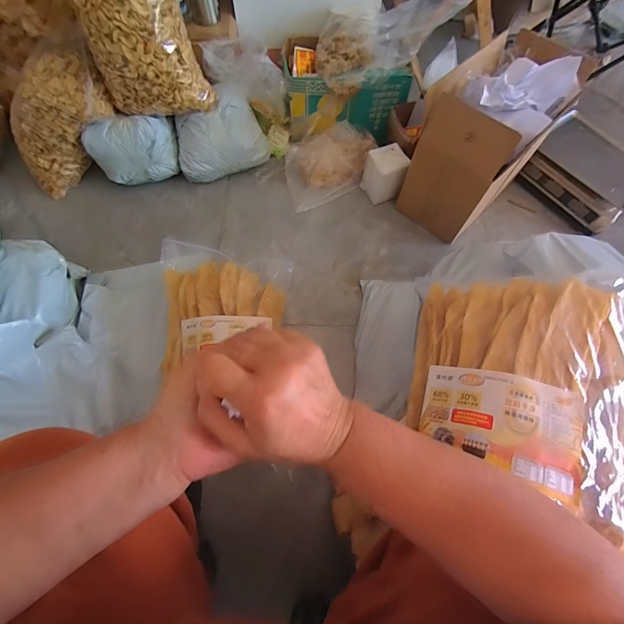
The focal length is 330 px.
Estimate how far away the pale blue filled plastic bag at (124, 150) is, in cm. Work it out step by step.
Edges: (84, 149), (178, 149)
Real size: about 26.7 cm
Apparent size = 178 - 84 = 94 px
Distance = focal length * real size / apparent size = 330 * 26.7 / 94 = 93.7 cm
